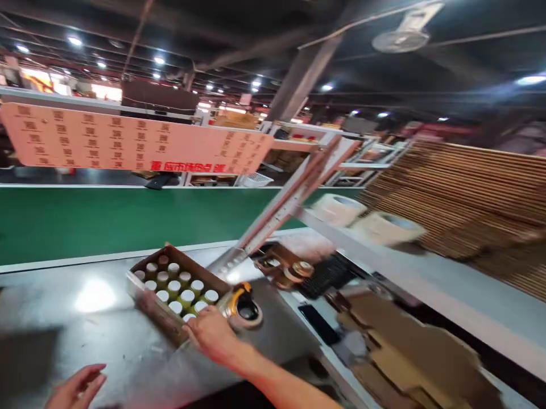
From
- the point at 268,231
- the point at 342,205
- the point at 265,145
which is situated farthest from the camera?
the point at 268,231

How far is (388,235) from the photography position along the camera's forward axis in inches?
30.77

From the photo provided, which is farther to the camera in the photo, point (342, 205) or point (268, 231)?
point (268, 231)

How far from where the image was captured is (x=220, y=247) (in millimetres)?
1059

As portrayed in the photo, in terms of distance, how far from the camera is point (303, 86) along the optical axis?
3.431 metres

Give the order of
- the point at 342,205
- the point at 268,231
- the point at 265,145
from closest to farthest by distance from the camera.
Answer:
1. the point at 265,145
2. the point at 342,205
3. the point at 268,231

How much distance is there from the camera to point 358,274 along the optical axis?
153.0 cm

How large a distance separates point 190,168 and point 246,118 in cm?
132.7

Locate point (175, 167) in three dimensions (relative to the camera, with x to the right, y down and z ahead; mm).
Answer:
(-238, -133, 426)

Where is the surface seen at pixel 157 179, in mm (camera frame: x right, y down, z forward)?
(-1064, -341, 1533)

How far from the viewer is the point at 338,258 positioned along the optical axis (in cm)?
149.2

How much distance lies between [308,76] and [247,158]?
3.729 metres

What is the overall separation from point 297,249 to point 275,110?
3878 millimetres

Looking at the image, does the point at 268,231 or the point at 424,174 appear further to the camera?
the point at 268,231

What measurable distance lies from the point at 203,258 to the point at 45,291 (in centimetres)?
74.2

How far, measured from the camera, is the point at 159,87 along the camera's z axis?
0.947m

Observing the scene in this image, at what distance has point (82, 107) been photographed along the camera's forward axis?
68.2cm

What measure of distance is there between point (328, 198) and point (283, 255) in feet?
1.823

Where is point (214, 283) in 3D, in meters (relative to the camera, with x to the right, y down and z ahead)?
(-0.170, 0.336, 0.567)

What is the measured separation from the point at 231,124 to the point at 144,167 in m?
1.315

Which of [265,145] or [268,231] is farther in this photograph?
[268,231]

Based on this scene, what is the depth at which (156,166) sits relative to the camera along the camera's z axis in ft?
1.281

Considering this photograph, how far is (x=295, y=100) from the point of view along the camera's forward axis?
3513 mm
